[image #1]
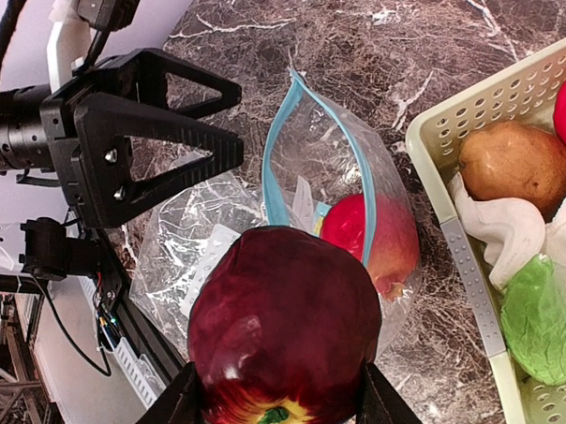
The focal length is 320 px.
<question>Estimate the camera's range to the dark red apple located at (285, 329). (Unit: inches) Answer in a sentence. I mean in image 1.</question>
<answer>Along the camera's viewing axis, the dark red apple located at (285, 329) is 3.1 inches out.</answer>
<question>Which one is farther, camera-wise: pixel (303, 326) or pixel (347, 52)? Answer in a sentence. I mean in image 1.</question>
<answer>Ranking pixel (303, 326) and pixel (347, 52) by depth, the farther comes out as pixel (347, 52).</answer>
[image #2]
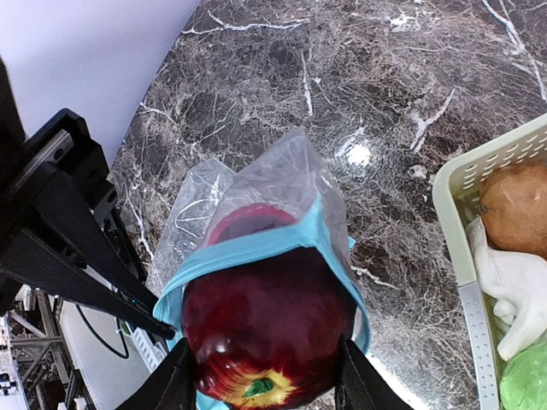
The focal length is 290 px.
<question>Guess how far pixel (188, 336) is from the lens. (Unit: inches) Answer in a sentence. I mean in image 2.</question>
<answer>Pixel (188, 336) sits 3.3 inches from the camera.</answer>
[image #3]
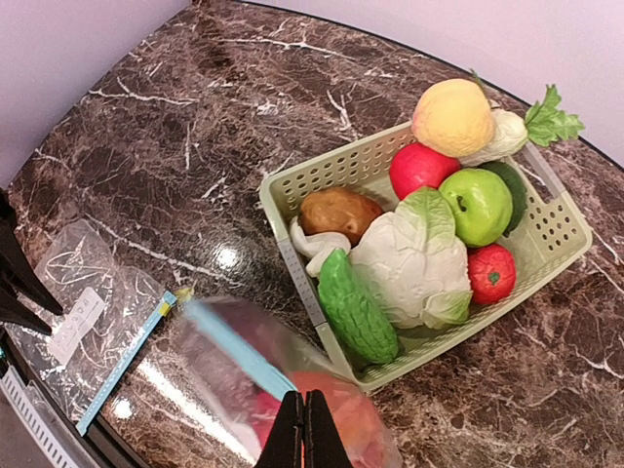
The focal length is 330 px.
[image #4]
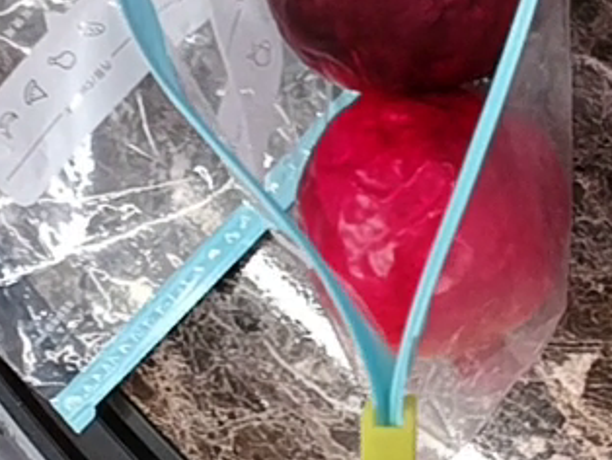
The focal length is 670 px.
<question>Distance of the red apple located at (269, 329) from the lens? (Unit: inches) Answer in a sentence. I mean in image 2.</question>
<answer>The z-distance from the camera to the red apple located at (269, 329) is 3.0 inches.</answer>
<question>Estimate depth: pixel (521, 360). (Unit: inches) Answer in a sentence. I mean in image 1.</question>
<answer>From the lens, pixel (521, 360) is about 4.9 inches away.</answer>
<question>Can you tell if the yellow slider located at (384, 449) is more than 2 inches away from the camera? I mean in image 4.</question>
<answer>yes</answer>
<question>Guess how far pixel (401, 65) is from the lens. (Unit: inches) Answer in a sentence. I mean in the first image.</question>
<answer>The distance from the camera to pixel (401, 65) is 10.8 inches.</answer>
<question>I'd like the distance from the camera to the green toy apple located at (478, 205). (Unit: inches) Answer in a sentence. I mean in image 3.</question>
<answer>Looking through the camera, the green toy apple located at (478, 205) is about 10.5 inches away.</answer>
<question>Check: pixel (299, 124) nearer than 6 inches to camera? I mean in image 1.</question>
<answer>no</answer>
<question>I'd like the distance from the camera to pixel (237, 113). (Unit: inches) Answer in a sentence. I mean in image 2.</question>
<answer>Measured from the camera, pixel (237, 113) is 13.8 inches away.</answer>
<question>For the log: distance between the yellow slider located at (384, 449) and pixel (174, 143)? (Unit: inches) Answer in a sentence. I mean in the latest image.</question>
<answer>Measured point to point, the yellow slider located at (384, 449) and pixel (174, 143) are 6.8 inches apart.</answer>
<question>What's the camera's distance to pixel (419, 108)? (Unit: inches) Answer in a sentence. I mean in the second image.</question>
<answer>The camera sees pixel (419, 108) at a depth of 8.8 inches.</answer>
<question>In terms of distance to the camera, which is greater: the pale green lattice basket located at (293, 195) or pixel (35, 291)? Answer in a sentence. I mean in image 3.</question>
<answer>Out of the pale green lattice basket located at (293, 195) and pixel (35, 291), the one further from the camera is the pale green lattice basket located at (293, 195).</answer>
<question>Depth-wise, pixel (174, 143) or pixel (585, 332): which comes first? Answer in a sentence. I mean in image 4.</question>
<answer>Weighing pixel (174, 143) against pixel (585, 332) for camera distance, the nearer is pixel (585, 332).</answer>
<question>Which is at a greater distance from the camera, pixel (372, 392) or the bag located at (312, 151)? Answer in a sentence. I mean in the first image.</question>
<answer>Out of pixel (372, 392) and the bag located at (312, 151), the one further from the camera is the bag located at (312, 151).</answer>
